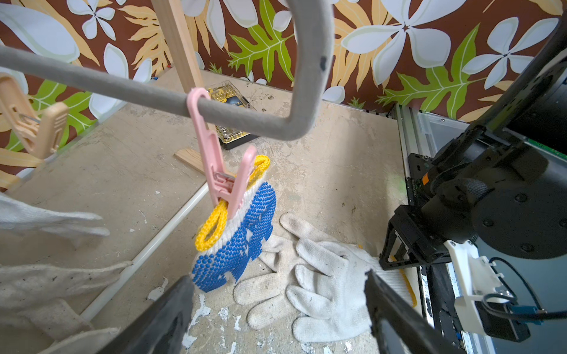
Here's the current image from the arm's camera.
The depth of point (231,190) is 0.120 m.
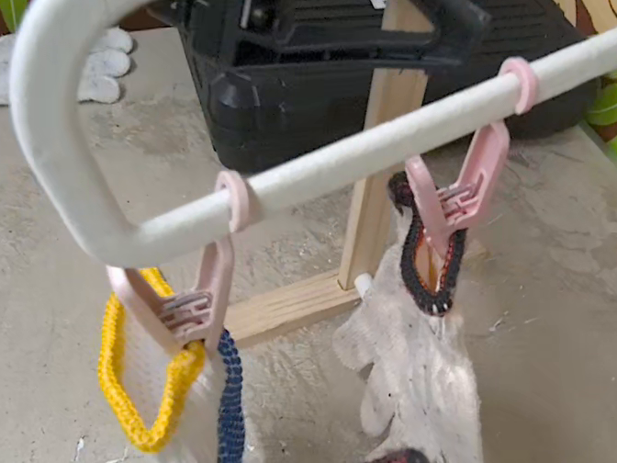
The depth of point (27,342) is 0.427 m.
